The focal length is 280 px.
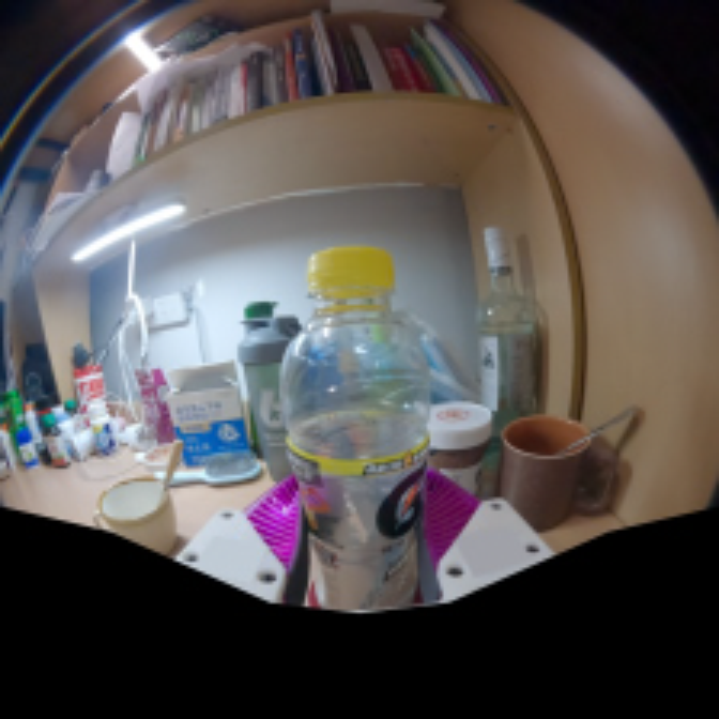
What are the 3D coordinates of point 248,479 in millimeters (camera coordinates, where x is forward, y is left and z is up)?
(365, 167, -181)

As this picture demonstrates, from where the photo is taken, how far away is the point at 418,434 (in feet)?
0.317

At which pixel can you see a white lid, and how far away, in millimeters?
(460, 434), 232 millimeters

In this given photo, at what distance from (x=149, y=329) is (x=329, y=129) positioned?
0.710 m

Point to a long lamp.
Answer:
[129, 232]

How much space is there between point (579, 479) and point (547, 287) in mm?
228

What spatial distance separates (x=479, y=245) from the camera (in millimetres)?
468

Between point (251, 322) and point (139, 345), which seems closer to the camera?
point (251, 322)

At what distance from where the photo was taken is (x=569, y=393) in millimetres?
258

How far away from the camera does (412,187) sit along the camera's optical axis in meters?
0.581

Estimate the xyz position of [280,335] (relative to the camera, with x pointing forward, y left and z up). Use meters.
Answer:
(0.341, 0.101, 0.028)

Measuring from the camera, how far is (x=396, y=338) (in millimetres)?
97

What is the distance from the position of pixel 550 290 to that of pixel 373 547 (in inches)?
13.04

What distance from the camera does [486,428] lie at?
0.238m

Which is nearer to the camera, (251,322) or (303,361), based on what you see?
(303,361)

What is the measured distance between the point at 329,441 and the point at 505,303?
31.8 centimetres

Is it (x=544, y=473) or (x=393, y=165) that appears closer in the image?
(x=544, y=473)

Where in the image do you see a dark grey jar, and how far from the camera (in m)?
(264, 361), 0.333 m

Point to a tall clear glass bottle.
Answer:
(508, 332)

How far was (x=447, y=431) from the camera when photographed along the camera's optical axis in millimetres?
238

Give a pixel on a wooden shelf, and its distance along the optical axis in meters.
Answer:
(306, 136), 0.272 meters

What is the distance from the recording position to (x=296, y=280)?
621 millimetres

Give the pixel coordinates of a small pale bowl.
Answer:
(139,502)
